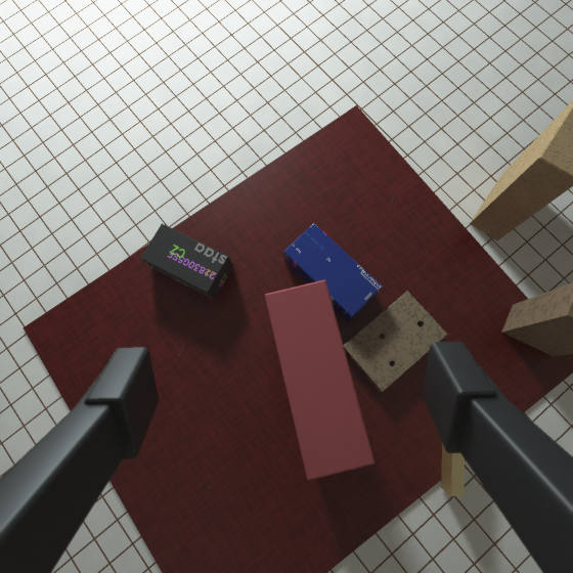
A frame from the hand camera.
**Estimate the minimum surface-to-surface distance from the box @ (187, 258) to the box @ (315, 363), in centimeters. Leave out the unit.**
5.8

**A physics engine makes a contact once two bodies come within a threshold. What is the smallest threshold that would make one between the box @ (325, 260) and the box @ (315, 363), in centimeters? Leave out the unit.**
1.6

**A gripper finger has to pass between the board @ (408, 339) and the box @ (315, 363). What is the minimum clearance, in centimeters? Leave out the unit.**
1.4

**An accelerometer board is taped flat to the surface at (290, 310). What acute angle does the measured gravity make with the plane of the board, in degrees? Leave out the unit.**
90

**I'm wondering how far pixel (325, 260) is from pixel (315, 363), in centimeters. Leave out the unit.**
13.5

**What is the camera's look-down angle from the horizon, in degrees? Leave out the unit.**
77

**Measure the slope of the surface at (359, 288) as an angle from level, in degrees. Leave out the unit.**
0

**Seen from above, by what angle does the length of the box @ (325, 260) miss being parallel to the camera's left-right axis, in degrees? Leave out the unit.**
45

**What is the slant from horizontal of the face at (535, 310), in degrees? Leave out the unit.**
90

